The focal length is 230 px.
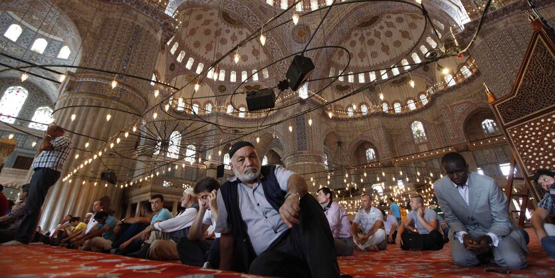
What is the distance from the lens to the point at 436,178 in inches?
521

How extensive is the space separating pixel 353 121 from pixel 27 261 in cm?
1693

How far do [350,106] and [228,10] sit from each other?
34.3ft

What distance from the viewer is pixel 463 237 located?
67.9 inches

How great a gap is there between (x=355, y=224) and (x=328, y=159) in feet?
43.7

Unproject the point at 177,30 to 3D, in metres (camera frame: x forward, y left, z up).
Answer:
(9.48, 4.11, 4.42)

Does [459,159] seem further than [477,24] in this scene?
No

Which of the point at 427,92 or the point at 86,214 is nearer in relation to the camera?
the point at 86,214

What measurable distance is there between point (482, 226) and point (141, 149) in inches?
400

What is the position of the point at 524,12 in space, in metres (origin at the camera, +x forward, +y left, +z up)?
(6.98, -7.46, 3.80)

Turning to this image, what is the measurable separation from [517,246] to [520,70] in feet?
16.9

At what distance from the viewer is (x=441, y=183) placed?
194 centimetres

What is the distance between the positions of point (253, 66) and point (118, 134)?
12.1 metres

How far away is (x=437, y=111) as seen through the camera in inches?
577

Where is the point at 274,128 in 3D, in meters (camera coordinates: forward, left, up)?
(14.68, 0.17, 0.70)

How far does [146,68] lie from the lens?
314 inches

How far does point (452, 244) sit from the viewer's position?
1.88 metres

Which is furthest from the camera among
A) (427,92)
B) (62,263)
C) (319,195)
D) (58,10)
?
(427,92)

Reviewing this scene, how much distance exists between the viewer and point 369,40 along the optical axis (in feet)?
52.6

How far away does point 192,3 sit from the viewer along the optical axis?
466 inches

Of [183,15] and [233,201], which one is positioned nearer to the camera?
[233,201]

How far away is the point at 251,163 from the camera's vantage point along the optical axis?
1.42m

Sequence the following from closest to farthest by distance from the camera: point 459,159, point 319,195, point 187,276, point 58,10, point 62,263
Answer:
point 187,276
point 62,263
point 459,159
point 319,195
point 58,10
